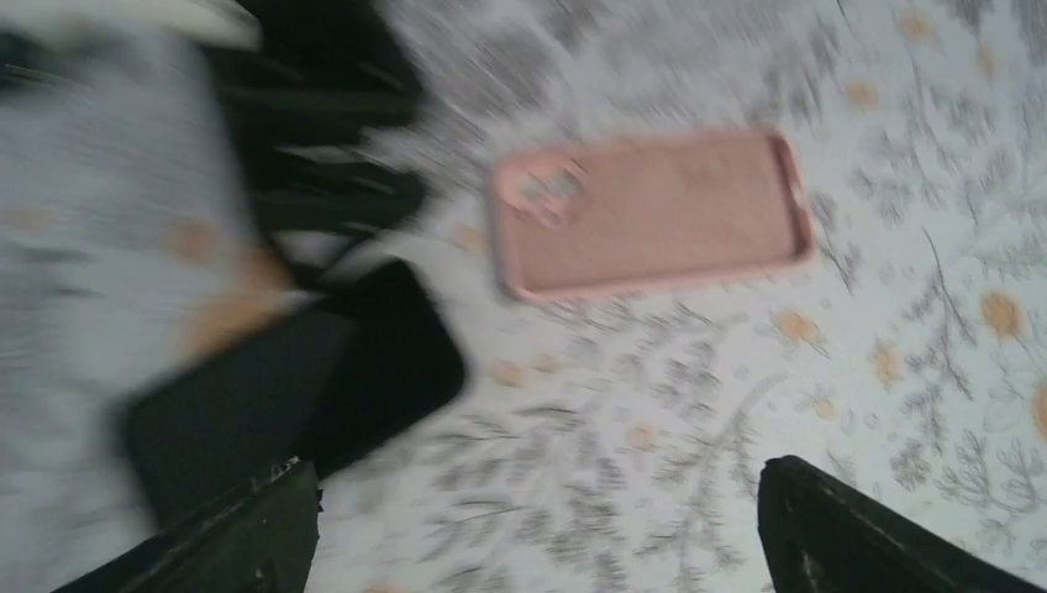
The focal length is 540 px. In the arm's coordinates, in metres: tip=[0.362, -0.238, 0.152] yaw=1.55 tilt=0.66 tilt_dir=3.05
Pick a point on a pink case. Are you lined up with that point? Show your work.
Pink case: pixel (630, 215)
Spot straight below the gripper: (520, 445)
Error right in the image ≈ 0.057 m
Error up in the image ≈ 0.110 m
Image right, in the arm's axes = (cos(yaw), sin(yaw)) = (cos(1.55), sin(1.55)) = (0.021, 1.000)
Image up, in the arm's axes = (-sin(yaw), cos(yaw)) = (-1.000, 0.021)
Move = error right × image right + error up × image up = 0.057 × (0.021, 1.000) + 0.110 × (-1.000, 0.021) = (-0.109, 0.059) m
Target = tip + move = (0.362, -0.238) + (-0.109, 0.059) = (0.253, -0.179) m
Length of the move = √((-0.109)² + 0.059²) = 0.124 m
Lined up (within 0.02 m)? 0.124 ≥ 0.02, so no
